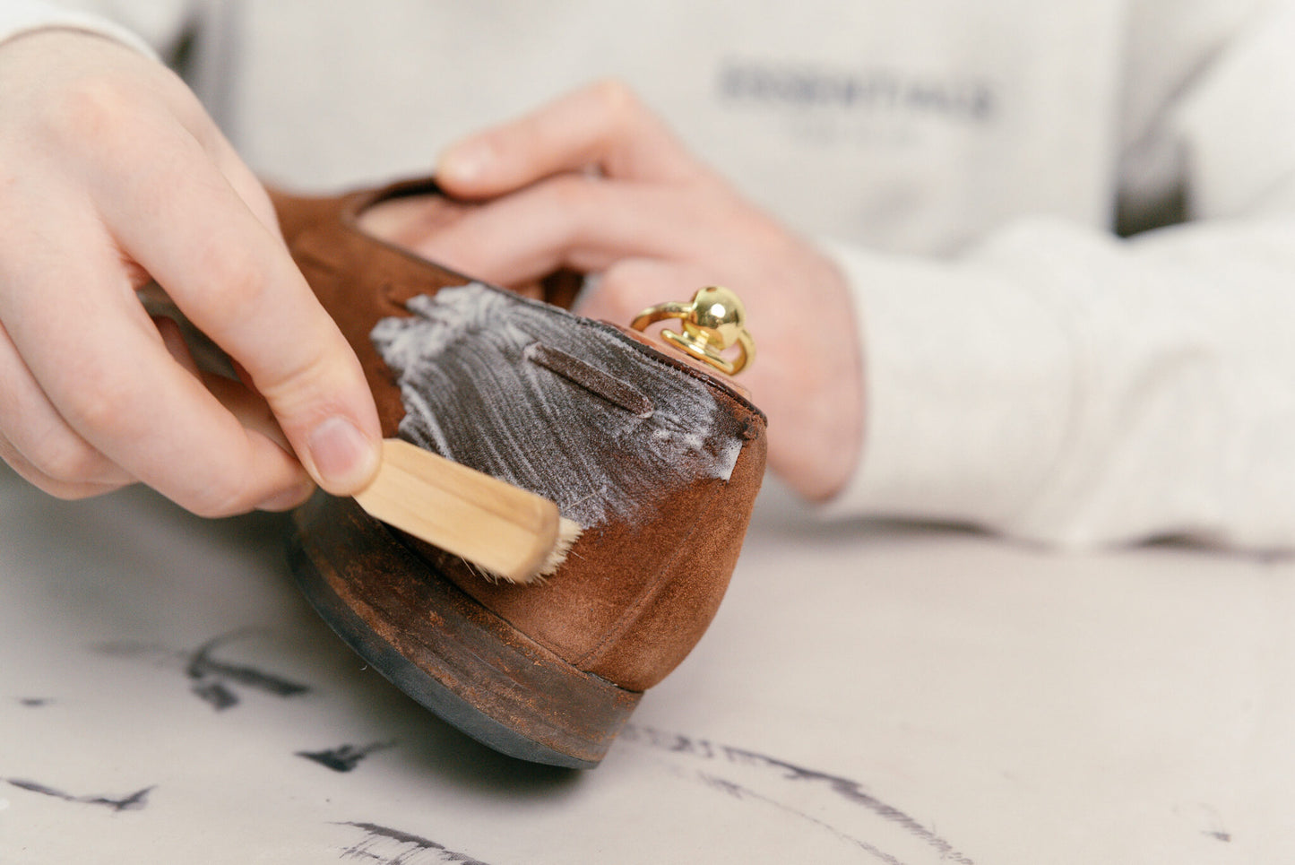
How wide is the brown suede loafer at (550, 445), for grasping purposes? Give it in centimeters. 10.1
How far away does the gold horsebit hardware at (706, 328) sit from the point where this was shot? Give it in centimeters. 30.5
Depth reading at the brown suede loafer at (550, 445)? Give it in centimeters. 28.5
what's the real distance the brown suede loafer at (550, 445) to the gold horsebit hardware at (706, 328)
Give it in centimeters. 4.8
